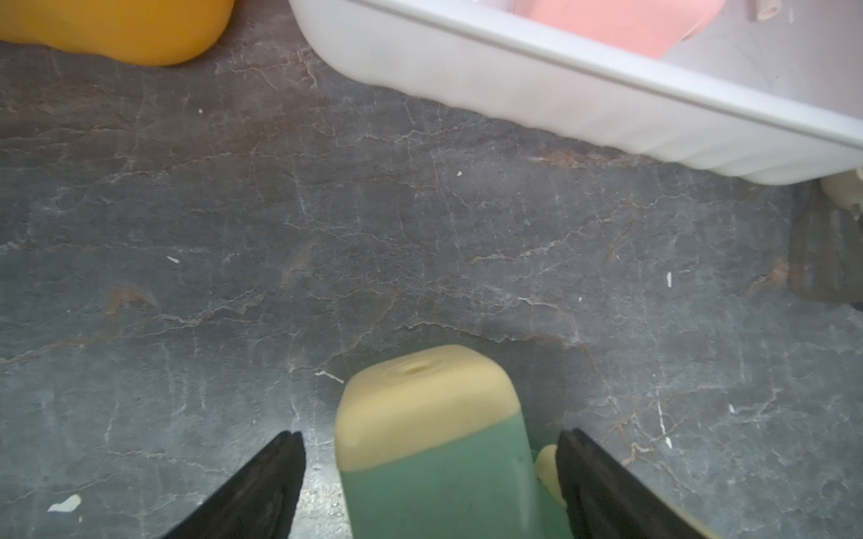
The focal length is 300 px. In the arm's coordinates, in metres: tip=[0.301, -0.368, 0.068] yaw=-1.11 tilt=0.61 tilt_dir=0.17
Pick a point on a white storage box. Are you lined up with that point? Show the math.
White storage box: at (765, 122)
Where the gripper would land if lowered vertically: (428, 442)
Gap right in the picture ≈ 0.141 m
Gap up in the picture ≈ 0.110 m
Picture right, in the arm's axes = (cos(yaw), sin(yaw)) = (cos(-1.11), sin(-1.11)) = (0.445, -0.896)
Picture up, in the arm's axes = (-sin(yaw), cos(yaw)) = (0.896, 0.445)
Move = gap right × picture right + gap up × picture up = 0.141 × (0.445, -0.896) + 0.110 × (0.896, 0.445) = (0.161, -0.077) m
Target = tip + move = (0.301, -0.368) + (0.161, -0.077) = (0.462, -0.445) m
Distance to move = √(0.161² + (-0.077)²) = 0.178 m
Lined up (within 0.02 m)? 0.178 ≥ 0.02, so no
